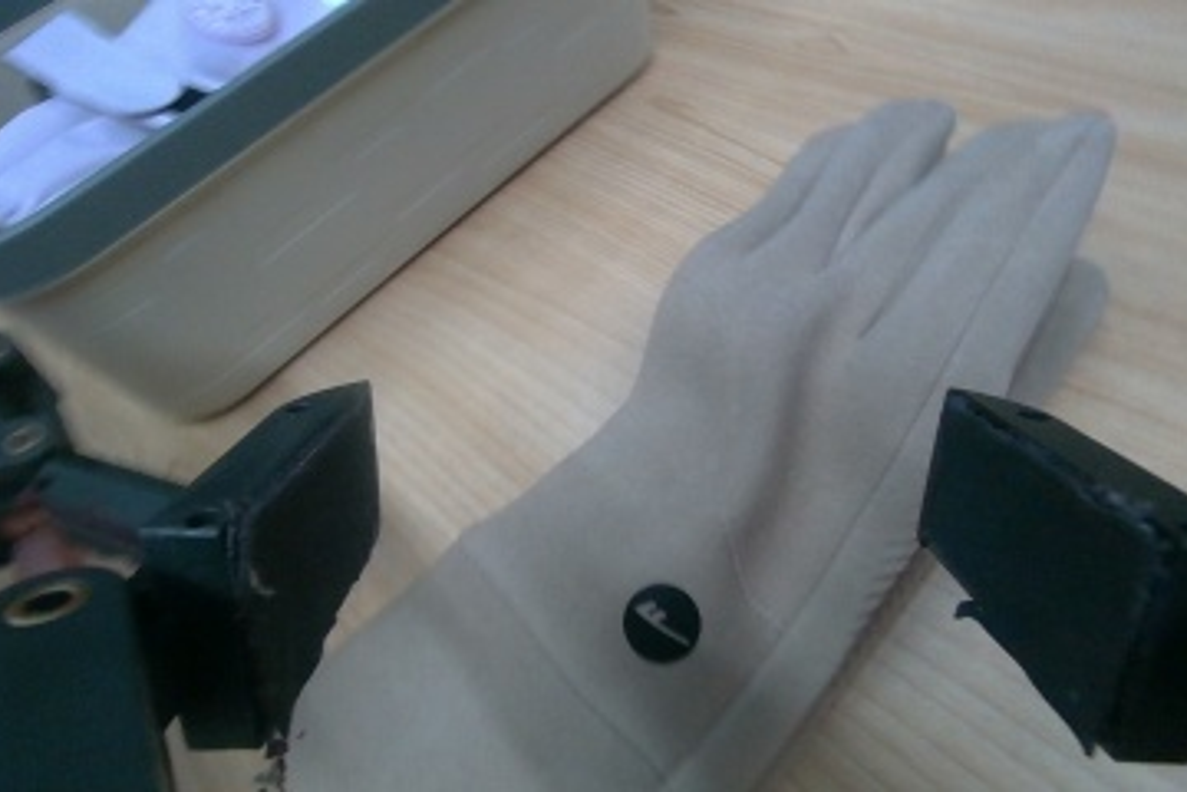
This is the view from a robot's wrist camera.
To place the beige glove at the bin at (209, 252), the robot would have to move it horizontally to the left in the image.
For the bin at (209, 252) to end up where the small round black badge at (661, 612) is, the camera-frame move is 124mm right, 88mm down and 51mm back.
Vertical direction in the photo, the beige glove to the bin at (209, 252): up.
